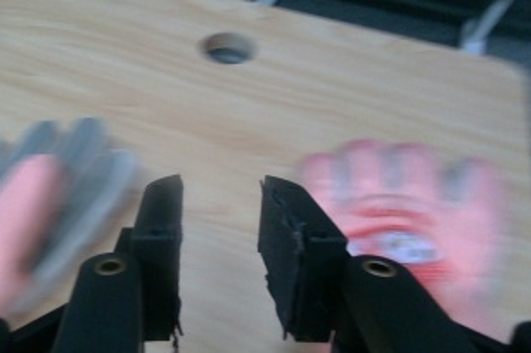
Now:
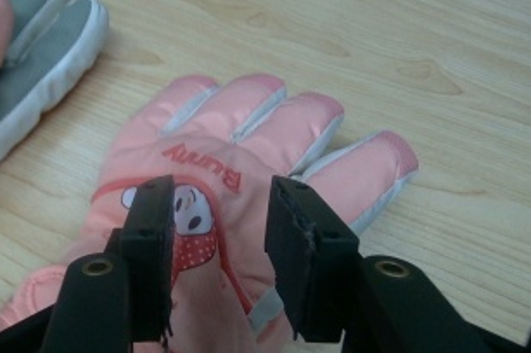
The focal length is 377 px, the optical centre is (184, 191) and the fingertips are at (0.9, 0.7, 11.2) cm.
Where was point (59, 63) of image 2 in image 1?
[92, 206]
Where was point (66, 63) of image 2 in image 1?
[100, 205]
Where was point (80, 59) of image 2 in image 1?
[112, 202]
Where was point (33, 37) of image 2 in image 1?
[73, 185]
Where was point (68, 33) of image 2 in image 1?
[101, 182]
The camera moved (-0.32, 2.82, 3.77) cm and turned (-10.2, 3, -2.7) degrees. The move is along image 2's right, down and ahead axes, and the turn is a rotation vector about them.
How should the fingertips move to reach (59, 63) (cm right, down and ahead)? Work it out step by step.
Same point in image 1: (92, 206)
Lens distortion: small
Without the rotation = (92, 206) rotated by (10.2, -3, 2.7) degrees = (71, 133)
Shift in y = 133 − 63 = 70 px
Pixels from centre = 133 − 191 = -58 px
Depth = (focal length × move down − pixels from centre × move ahead) ÷ shift = (377 × 2.82 − (-58) × 3.77) ÷ 70 = (1063.14 − (-218.66)) ÷ 70 = 1281.8 ÷ 70 = 18.3 cm
Right of the camera = (x − centre x) × depth ÷ focal length = (59 − 184) × 18.3 ÷ 377 = -6.1 cm
Down from the camera = (y − centre y) × depth ÷ focal length = (63 − 191) × 18.3 ÷ 377 = -6.2 cm
From the fingertips = (right, down, depth) − fingertips = (-6.1, -6.2, 18.3) − (0.9, 0.7, 11.2) = (-7.0, -6.9, 7.1) cm
Between the fingers? no
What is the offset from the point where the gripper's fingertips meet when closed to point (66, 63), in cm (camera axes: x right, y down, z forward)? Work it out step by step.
Same point in image 1: (100, 205)
Lens distortion: small
Without the rotation = (100, 205) rotated by (10.2, -3, 2.7) degrees = (79, 133)
Shift in y = 133 − 63 = 70 px
Pixels from centre = 133 − 191 = -58 px
Depth = (focal length × move down − pixels from centre × move ahead) ÷ shift = (377 × 2.82 − (-58) × 3.77) ÷ 70 = (1063.14 − (-218.66)) ÷ 70 = 1281.8 ÷ 70 = 18.3 cm
Right of the camera = (x − centre x) × depth ÷ focal length = (66 − 184) × 18.3 ÷ 377 = -5.7 cm
Down from the camera = (y − centre y) × depth ÷ focal length = (63 − 191) × 18.3 ÷ 377 = -6.2 cm
From the fingertips = (right, down, depth) − fingertips = (-5.7, -6.2, 18.3) − (0.9, 0.7, 11.2) = (-6.6, -6.9, 7.1) cm
Between the fingers? no
